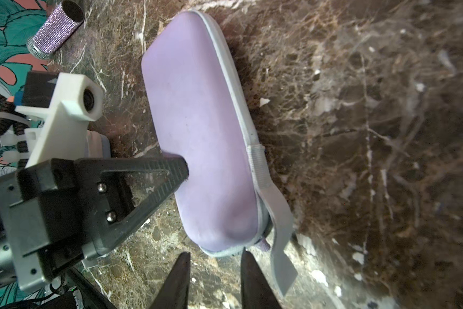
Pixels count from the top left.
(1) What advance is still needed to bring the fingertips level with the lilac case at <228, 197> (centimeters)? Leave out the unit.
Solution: 3
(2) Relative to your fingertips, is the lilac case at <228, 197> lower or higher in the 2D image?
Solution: Higher.
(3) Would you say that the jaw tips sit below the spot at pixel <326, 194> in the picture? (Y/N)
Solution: Y.
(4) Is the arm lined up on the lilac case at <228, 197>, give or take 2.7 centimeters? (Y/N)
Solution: Y.
